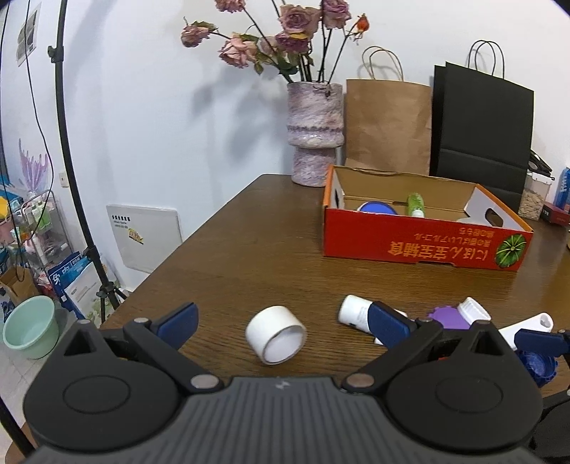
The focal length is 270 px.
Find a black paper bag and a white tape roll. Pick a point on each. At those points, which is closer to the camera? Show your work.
Black paper bag: at (481, 124), depth ≈ 42.0 cm
White tape roll: at (276, 334), depth ≈ 18.6 cm
Compare the depths: 18.6 < 42.0
Closer: white tape roll
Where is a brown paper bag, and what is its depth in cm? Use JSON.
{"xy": [388, 115], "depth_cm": 52.1}
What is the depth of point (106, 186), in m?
0.942
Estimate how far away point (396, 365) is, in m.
0.065
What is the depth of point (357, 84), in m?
0.529
